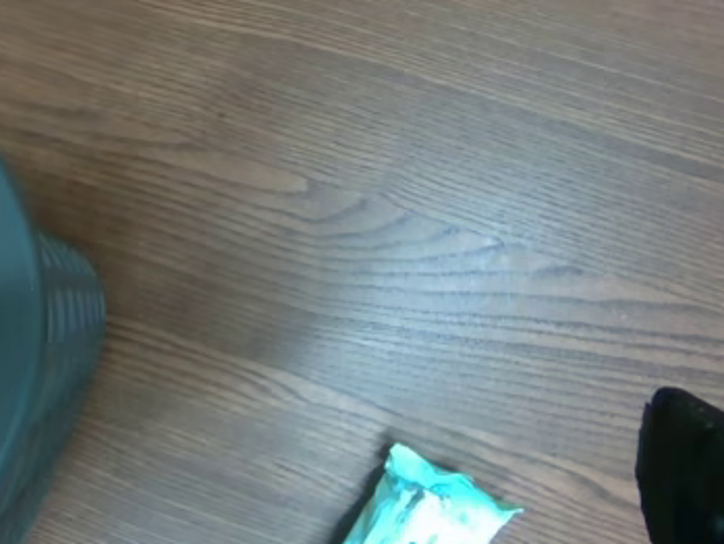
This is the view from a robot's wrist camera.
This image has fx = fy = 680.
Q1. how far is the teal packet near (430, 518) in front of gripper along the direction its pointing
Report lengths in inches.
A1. Along where the gripper points, the separation between its tips and the teal packet near (430, 518) is 7.6 inches.

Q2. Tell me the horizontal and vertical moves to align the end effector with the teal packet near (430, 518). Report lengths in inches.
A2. To line the gripper up with the teal packet near (430, 518), it should move 3.6 inches to the right and 10.6 inches down.

